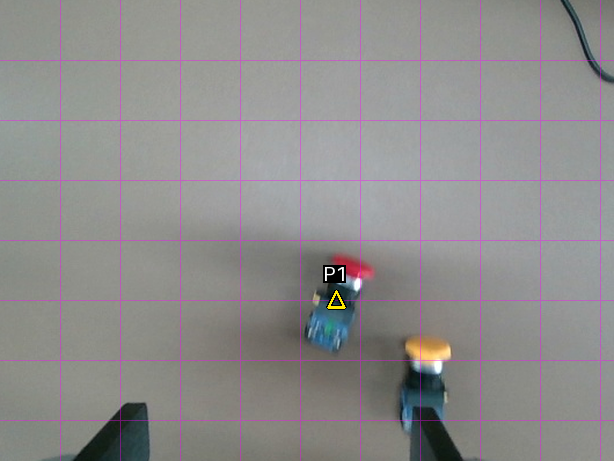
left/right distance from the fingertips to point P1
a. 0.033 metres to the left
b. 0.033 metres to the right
b. 0.033 metres to the right
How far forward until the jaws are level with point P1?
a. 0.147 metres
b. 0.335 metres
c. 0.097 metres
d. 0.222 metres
d. 0.222 metres
